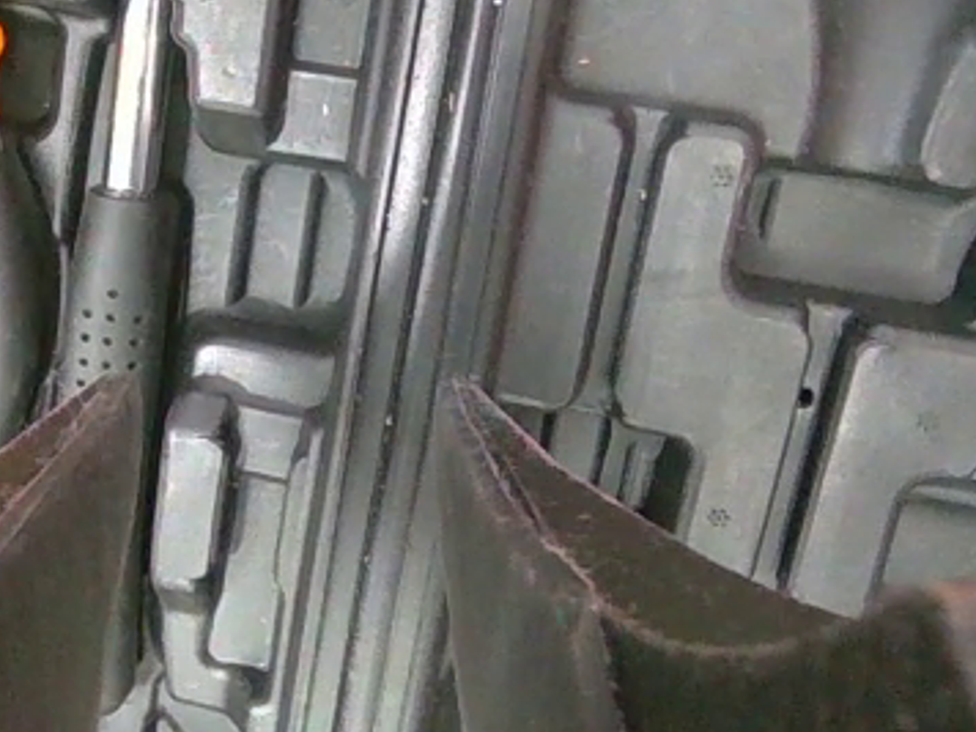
A hand reaching in from which edge of the photo is more likely to knock the case located at 694,26, right or left?
Right
Going by the picture, should the case located at 694,26 be shifted left or right to make it more off-centre?
Right
